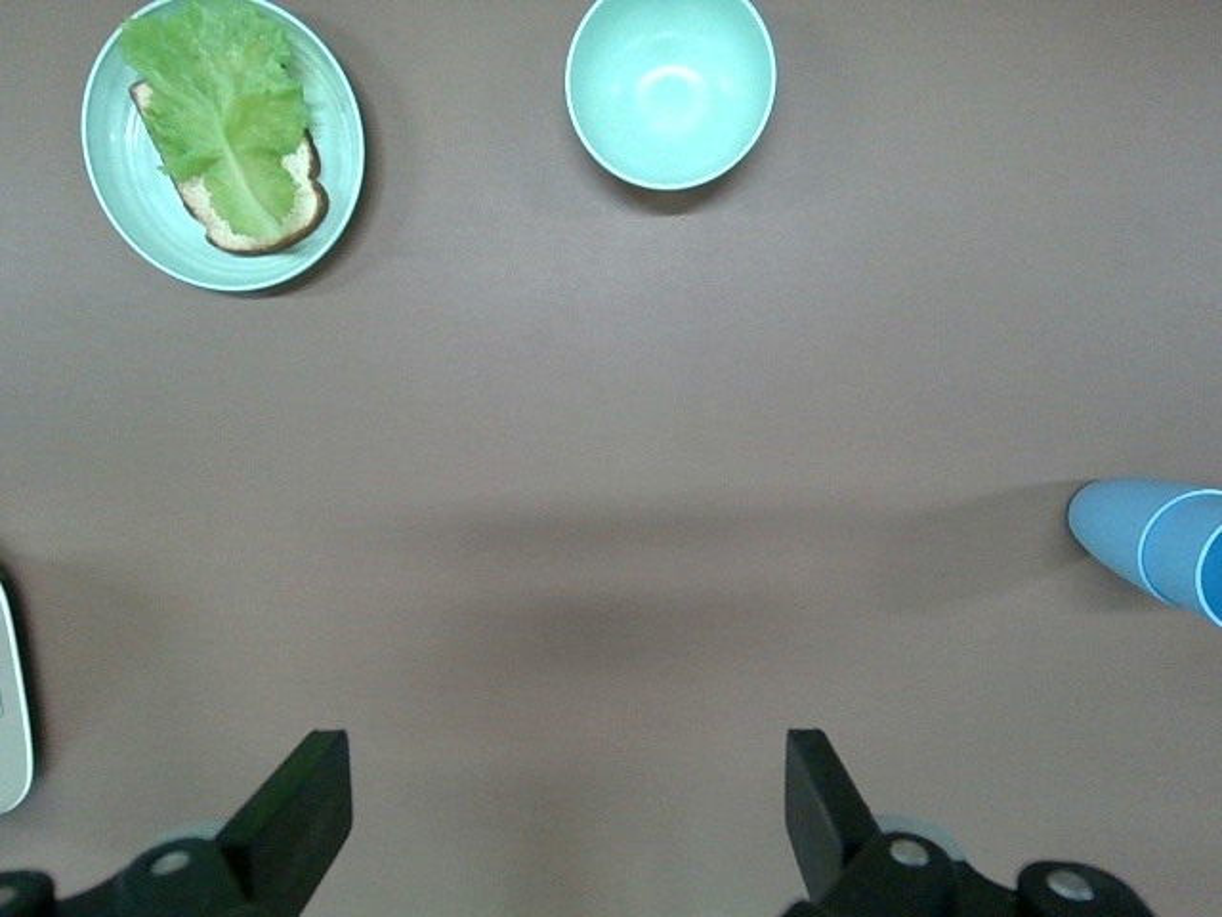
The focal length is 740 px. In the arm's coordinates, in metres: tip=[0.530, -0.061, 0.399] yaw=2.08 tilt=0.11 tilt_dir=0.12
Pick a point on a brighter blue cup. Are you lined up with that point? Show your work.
Brighter blue cup: pixel (1180, 558)
Where the gripper would land: (625, 447)
Gap right in the picture ≈ 0.338 m
Gap up in the picture ≈ -0.053 m
Picture right, in the arm's axes = (cos(yaw), sin(yaw)) = (cos(2.08), sin(2.08)) = (-0.487, 0.873)
Picture up, in the arm's axes = (-sin(yaw), cos(yaw)) = (-0.873, -0.487)
Move = gap right × picture right + gap up × picture up = 0.338 × (-0.487, 0.873) + (-0.053) × (-0.873, -0.487) = (-0.118, 0.321) m
New position = tip + move = (0.530, -0.061) + (-0.118, 0.321) = (0.412, 0.260) m
Length of the move = √((-0.118)² + 0.321²) = 0.342 m
Lined up (within 0.02 m)? 0.342 ≥ 0.02, so no
